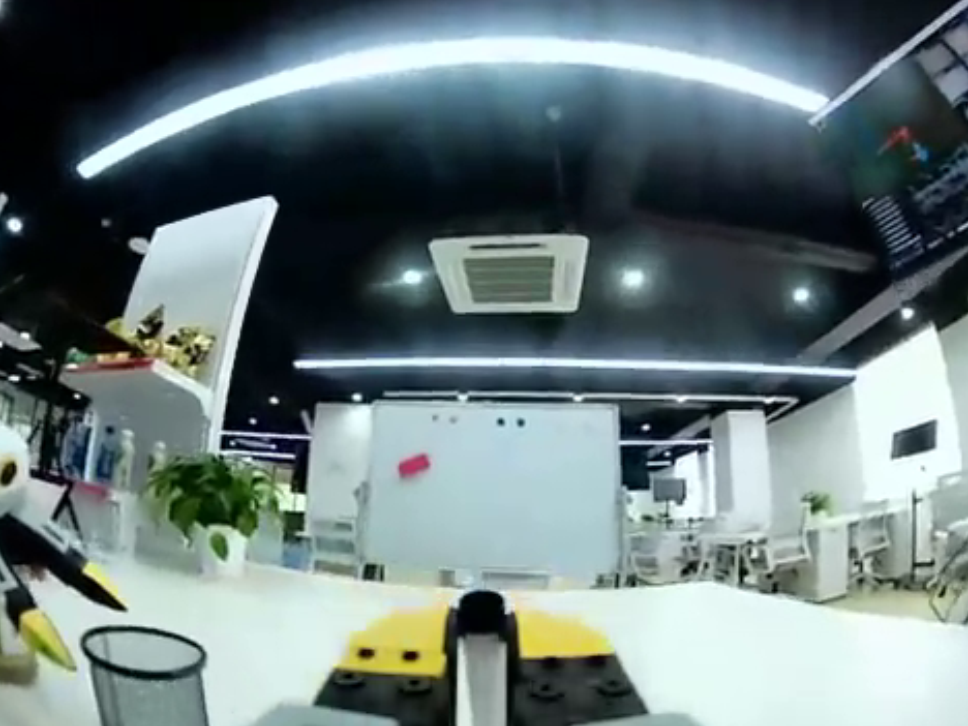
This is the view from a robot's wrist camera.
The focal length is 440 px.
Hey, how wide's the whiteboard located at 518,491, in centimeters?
That'd be about 57.7 centimeters.
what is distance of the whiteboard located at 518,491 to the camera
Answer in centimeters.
It's roughly 145.7 centimeters from the lens.
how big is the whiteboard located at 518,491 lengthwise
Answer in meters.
I'd say 0.876 meters.
